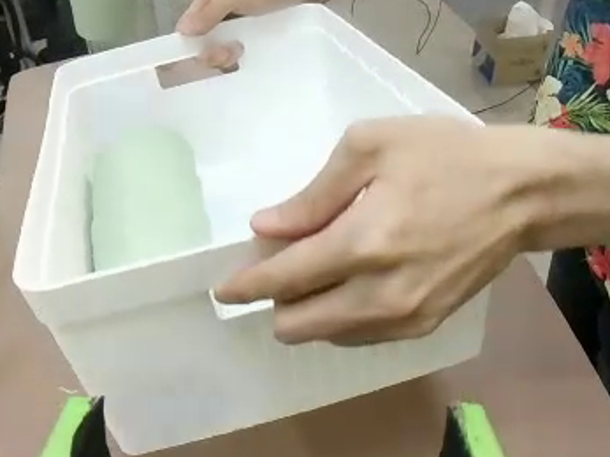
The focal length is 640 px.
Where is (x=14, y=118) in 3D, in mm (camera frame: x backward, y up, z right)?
(-899, 171, -446)

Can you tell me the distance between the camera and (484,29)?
2.457 m

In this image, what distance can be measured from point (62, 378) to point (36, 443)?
2.97 inches

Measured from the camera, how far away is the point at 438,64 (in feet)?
8.512

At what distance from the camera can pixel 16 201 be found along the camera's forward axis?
768 millimetres

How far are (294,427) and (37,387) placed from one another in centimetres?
26.0

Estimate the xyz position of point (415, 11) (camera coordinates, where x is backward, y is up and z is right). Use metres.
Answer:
(-2.933, 1.045, 0.554)

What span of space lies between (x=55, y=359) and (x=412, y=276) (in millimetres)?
481

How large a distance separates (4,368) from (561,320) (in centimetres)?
58.7

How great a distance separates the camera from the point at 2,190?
782 millimetres

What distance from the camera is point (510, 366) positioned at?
0.595 m

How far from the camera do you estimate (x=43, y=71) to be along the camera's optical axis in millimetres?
987

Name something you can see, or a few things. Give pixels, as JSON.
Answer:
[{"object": "mint cup", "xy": [150, 199]}, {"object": "basket wall", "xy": [287, 357]}]

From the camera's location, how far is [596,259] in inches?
27.59

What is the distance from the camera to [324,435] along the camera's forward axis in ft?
1.817
